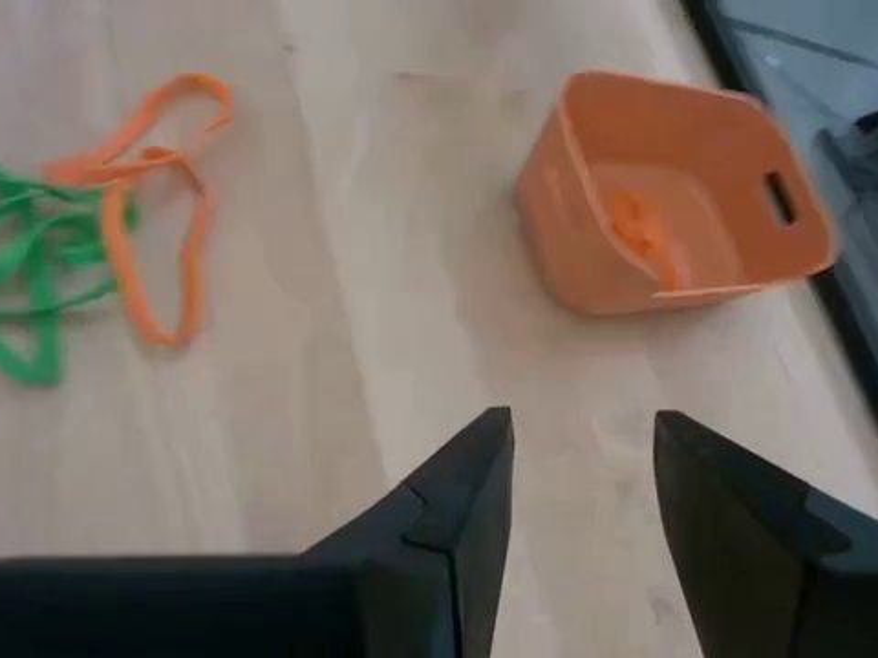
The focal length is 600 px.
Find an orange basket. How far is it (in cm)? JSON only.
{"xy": [679, 220], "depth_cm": 33.8}
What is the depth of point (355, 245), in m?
0.237
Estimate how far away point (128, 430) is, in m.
0.177
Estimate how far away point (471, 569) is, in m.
0.070
